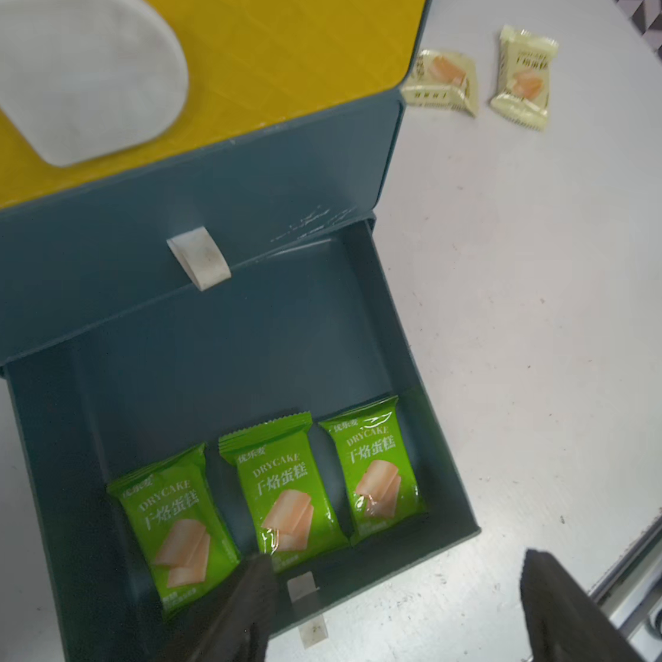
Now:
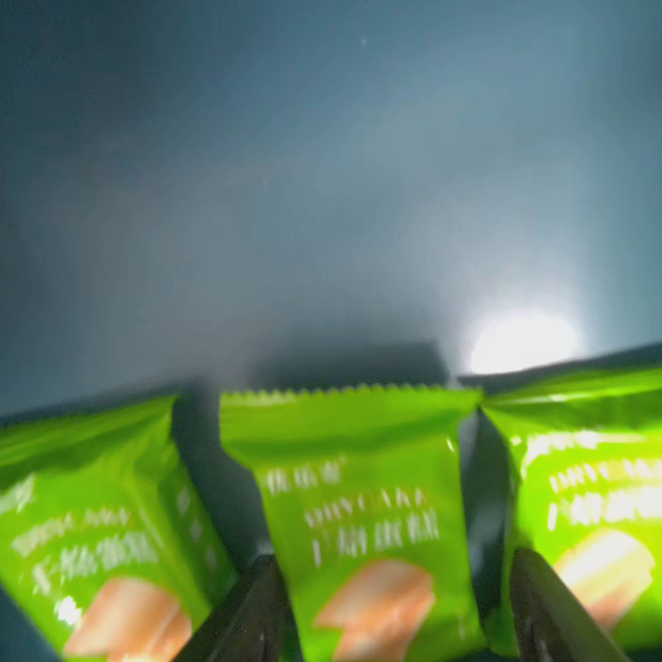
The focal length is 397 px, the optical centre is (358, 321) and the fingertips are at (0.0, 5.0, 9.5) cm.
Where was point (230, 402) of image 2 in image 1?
[222, 439]
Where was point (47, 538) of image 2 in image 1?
[153, 502]
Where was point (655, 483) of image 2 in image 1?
[385, 435]
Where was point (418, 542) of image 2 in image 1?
[299, 477]
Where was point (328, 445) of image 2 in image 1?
[260, 443]
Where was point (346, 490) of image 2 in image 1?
[268, 458]
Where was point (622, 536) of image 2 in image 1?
[382, 462]
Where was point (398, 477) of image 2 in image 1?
[286, 450]
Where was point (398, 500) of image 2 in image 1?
[288, 460]
